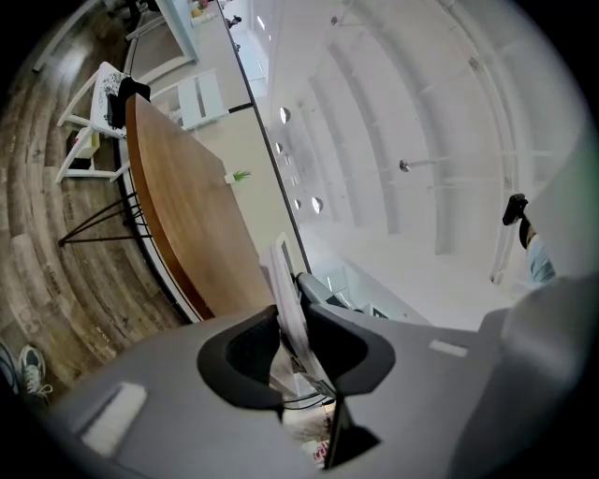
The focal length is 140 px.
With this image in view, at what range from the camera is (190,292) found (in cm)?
20.5

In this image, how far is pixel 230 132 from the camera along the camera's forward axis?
2.035 ft

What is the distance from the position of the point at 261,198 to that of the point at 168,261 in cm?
61.9

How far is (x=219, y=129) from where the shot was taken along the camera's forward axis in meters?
0.600

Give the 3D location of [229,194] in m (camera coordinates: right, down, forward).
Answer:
(-0.339, -0.211, 0.632)

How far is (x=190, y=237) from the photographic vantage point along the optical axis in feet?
0.816

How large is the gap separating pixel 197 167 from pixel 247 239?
0.416m

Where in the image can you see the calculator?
(279, 267)

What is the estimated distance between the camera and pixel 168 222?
0.190 metres

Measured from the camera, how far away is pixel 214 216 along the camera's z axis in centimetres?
40.1

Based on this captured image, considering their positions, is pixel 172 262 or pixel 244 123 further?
pixel 244 123

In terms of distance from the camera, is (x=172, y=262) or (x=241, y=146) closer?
(x=172, y=262)

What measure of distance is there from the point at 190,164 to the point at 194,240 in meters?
0.238

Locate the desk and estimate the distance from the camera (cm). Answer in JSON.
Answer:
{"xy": [179, 210], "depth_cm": 23.0}

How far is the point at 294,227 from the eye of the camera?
0.827 m

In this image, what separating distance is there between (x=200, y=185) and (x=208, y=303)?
328mm

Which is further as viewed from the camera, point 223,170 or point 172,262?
point 223,170

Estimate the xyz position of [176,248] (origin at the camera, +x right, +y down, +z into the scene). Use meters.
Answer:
(-0.209, 0.019, 0.195)

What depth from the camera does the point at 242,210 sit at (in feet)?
2.429
